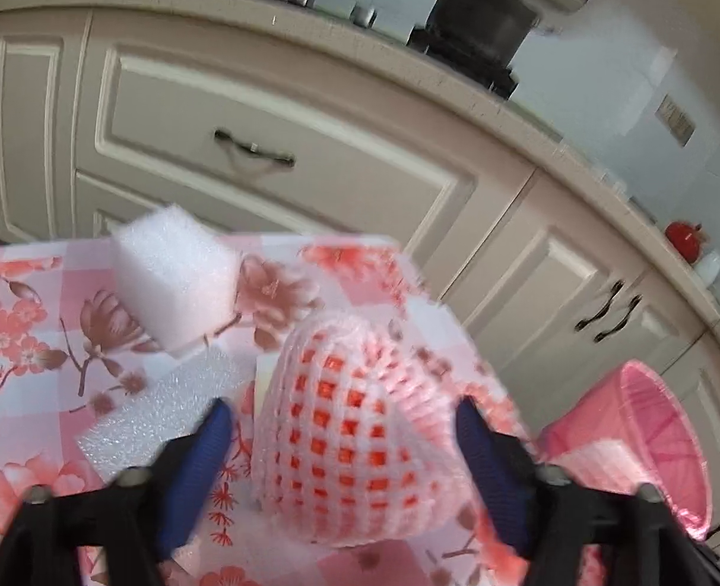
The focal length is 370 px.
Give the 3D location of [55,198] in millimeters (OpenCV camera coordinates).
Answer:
(-654, -217, 569)

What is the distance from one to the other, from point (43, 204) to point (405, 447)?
2.978 feet

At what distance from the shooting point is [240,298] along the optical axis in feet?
0.852

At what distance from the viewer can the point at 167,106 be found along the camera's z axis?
45.0 centimetres

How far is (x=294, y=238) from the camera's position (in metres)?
0.341

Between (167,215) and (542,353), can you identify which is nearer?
(167,215)

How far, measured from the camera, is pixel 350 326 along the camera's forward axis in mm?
124

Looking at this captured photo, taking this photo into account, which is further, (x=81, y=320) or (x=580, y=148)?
(x=580, y=148)

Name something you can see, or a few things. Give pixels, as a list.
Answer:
- pink foam fruit net (345,442)

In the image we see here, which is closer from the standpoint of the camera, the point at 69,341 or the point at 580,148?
the point at 69,341

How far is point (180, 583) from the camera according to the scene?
0.372ft

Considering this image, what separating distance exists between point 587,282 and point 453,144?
332 millimetres

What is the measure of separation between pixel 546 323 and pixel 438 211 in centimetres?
30.0

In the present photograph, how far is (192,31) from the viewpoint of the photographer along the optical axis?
0.372 metres

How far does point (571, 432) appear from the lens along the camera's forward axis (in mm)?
314

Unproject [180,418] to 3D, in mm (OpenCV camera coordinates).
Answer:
(-72, 50, 128)

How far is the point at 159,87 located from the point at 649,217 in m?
1.310

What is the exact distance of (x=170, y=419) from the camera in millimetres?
126
